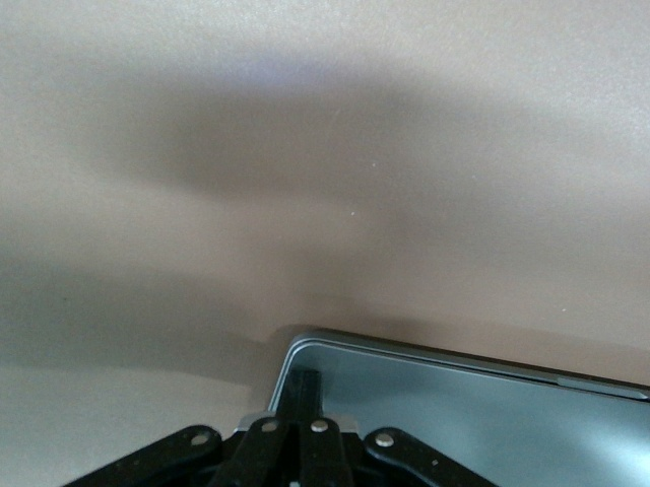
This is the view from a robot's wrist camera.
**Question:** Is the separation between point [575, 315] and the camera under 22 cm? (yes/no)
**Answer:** yes

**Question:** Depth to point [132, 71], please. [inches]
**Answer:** 4.3 in

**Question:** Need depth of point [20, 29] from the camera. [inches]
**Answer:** 4.0 in

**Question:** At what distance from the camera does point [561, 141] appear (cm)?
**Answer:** 13.4 cm

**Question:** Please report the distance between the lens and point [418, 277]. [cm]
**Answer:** 15.3 cm

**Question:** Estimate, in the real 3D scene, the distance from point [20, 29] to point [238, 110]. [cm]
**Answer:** 5.7 cm

